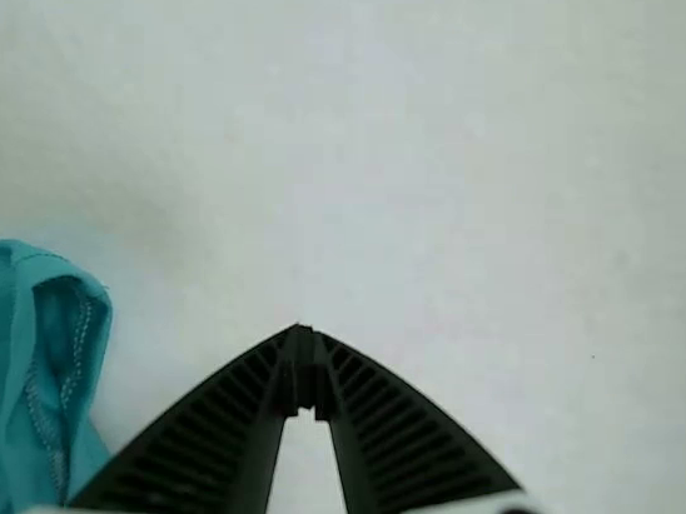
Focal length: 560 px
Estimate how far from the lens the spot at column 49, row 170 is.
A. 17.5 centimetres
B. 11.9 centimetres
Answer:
A
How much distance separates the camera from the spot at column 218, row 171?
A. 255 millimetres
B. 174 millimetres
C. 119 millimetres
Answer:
B
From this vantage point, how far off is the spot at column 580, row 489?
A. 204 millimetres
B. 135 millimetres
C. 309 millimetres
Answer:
A
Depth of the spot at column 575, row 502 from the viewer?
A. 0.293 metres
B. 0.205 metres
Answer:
B
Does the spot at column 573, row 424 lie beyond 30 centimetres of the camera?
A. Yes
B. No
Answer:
B
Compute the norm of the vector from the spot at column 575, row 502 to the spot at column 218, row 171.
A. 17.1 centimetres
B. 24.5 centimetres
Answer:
A
